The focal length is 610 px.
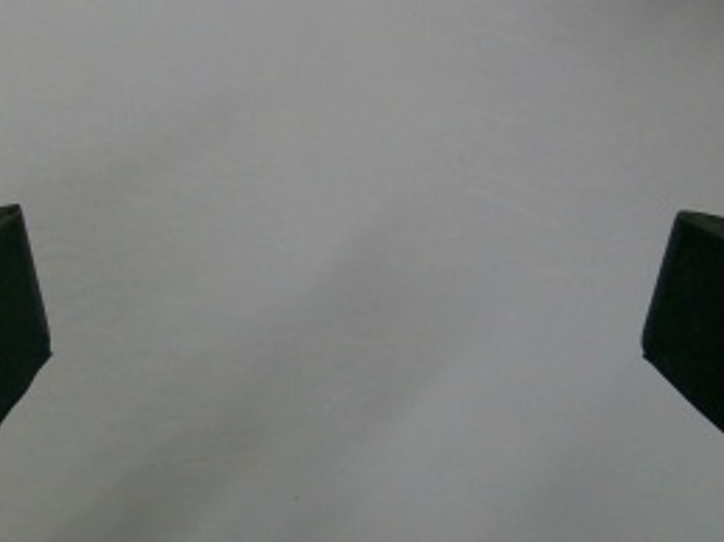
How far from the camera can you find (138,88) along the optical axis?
195 mm

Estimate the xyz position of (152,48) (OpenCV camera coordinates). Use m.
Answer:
(-0.072, -0.076, 0.203)

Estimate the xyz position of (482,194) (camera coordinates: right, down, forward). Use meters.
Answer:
(0.039, -0.025, 0.202)

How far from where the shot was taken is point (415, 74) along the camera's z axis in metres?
0.22

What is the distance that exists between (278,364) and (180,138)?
8.1cm

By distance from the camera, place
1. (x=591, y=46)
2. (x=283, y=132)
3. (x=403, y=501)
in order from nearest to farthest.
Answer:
(x=403, y=501) → (x=283, y=132) → (x=591, y=46)

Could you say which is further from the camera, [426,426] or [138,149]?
[138,149]

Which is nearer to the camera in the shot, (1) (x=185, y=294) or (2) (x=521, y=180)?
(1) (x=185, y=294)

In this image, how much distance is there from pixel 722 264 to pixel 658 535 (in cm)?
11.3

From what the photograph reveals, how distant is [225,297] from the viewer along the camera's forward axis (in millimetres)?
167

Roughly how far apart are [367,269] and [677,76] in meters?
0.16

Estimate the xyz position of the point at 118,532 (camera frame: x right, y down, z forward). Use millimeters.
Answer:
(-56, 60, 134)

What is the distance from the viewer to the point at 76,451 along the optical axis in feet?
0.46

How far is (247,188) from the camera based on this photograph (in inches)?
7.29

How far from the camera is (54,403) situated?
5.67 inches

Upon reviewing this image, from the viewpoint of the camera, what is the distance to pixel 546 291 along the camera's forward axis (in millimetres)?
190

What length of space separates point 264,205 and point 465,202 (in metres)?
0.07

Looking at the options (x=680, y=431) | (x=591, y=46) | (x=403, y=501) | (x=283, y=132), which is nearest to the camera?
(x=403, y=501)

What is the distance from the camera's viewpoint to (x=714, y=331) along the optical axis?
80mm

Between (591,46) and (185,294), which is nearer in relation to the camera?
(185,294)

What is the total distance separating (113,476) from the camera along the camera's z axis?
5.48 inches

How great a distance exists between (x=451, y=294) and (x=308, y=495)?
71mm

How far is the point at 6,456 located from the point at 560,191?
0.596 feet
